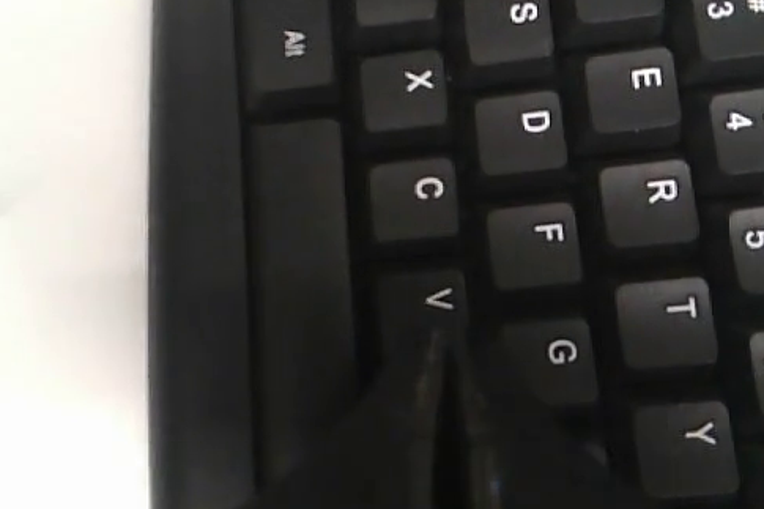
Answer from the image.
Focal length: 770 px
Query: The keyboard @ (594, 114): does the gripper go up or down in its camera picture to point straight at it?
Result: Up
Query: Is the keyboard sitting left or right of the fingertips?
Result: Right
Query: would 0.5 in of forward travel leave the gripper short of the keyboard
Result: Yes
